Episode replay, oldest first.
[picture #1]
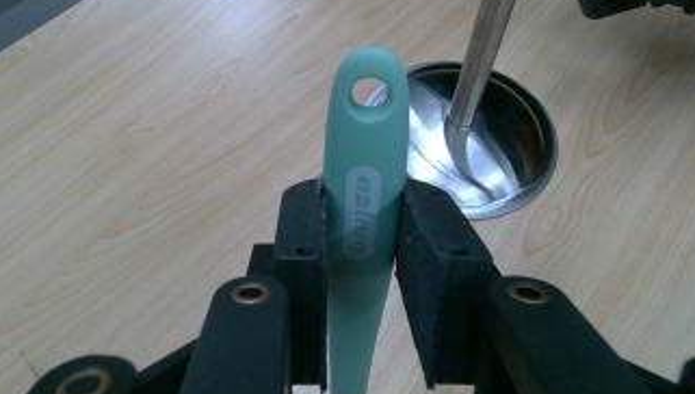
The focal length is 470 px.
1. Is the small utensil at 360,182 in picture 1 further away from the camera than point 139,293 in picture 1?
no
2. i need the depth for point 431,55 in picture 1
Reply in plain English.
The distance between the lens and point 431,55 in picture 1 is 40.4 cm.
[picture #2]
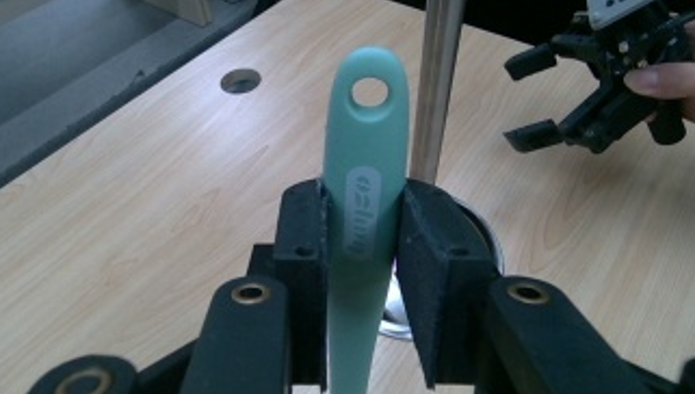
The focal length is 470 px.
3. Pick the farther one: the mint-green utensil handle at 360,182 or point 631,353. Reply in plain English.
Checking the mint-green utensil handle at 360,182 against point 631,353, the farther from the camera turns out to be point 631,353.
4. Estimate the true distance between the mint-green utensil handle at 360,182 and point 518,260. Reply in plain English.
In the real scene, the mint-green utensil handle at 360,182 and point 518,260 are separated by 32.7 cm, point to point.
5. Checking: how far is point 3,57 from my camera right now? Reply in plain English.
Measured from the camera, point 3,57 is 161.5 cm away.
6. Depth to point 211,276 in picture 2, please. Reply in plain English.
The distance from the camera to point 211,276 in picture 2 is 38.6 cm.
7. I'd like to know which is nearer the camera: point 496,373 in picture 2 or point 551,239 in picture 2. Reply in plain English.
Of point 496,373 in picture 2 and point 551,239 in picture 2, the shallower in depth is point 496,373 in picture 2.
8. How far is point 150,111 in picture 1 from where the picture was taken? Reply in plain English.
The photo places point 150,111 in picture 1 at a depth of 37.1 cm.
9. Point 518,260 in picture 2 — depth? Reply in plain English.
The distance between the lens and point 518,260 in picture 2 is 39.3 cm.
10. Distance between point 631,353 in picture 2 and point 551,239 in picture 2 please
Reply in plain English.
Going straight from point 631,353 in picture 2 to point 551,239 in picture 2 covers 10.1 cm.
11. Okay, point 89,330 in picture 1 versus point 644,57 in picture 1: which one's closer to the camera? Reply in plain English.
Comparing how far point 89,330 in picture 1 and point 644,57 in picture 1 are from the camera, the nearer is point 89,330 in picture 1.
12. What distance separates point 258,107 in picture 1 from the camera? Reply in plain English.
Relative to the camera, point 258,107 in picture 1 sits at a depth of 37.5 cm.
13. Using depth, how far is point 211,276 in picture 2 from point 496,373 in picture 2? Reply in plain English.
Going straight from point 211,276 in picture 2 to point 496,373 in picture 2 covers 34.5 cm.
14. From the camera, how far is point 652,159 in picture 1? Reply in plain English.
Point 652,159 in picture 1 is at a depth of 35.2 cm.
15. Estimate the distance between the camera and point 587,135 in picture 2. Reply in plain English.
Along the camera's viewing axis, point 587,135 in picture 2 is 35.3 cm out.
